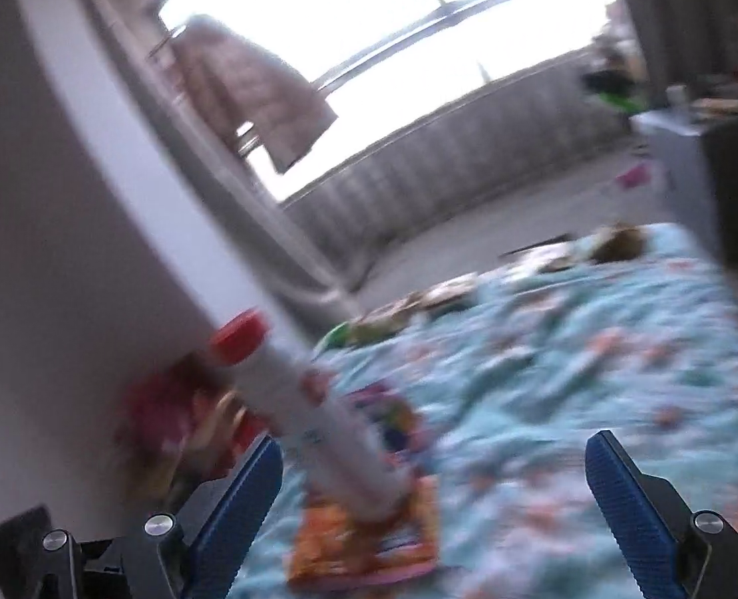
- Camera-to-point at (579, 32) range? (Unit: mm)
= 1618
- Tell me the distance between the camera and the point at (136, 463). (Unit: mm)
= 1151
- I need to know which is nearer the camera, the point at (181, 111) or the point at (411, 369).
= point at (411, 369)
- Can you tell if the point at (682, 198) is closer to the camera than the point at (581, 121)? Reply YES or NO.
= YES
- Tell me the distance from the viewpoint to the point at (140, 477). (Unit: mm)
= 1106
